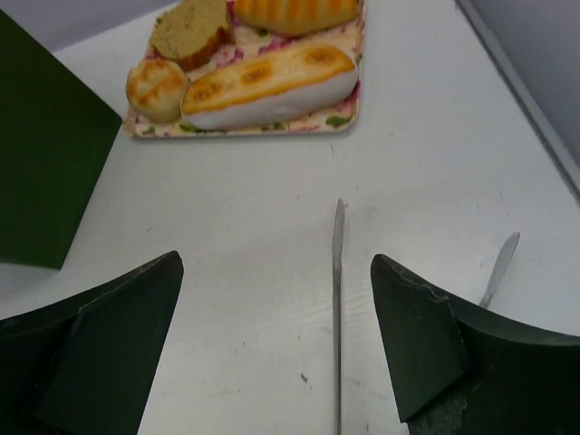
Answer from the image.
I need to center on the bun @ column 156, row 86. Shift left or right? left
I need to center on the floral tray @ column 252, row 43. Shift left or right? left
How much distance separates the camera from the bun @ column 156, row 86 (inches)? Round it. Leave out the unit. 16
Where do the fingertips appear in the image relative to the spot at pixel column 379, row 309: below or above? above
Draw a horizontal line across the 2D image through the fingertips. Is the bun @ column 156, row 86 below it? no
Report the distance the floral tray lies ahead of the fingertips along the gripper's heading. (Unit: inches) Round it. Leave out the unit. 15
